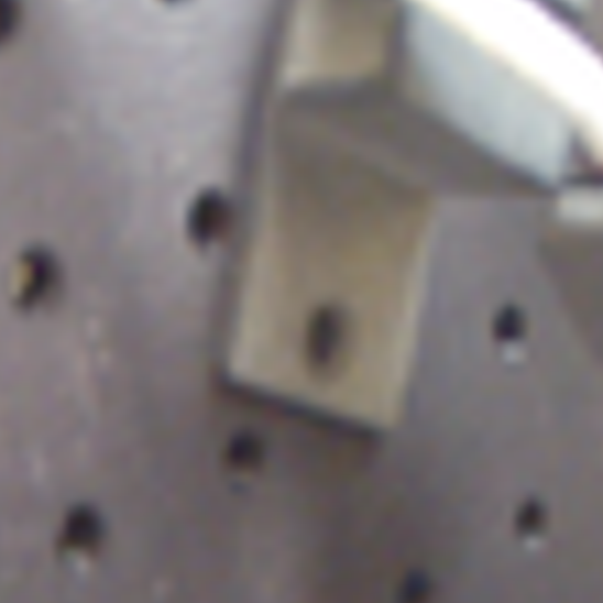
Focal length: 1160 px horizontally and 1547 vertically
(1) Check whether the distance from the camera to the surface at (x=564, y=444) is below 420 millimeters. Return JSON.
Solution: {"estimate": true}
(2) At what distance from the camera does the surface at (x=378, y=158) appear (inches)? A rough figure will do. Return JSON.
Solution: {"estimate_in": 6}
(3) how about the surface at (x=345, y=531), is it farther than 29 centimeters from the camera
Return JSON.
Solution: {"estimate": false}
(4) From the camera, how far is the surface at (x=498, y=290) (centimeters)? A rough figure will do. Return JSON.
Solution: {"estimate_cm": 18}
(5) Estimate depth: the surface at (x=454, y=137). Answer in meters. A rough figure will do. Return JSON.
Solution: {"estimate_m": 0.14}
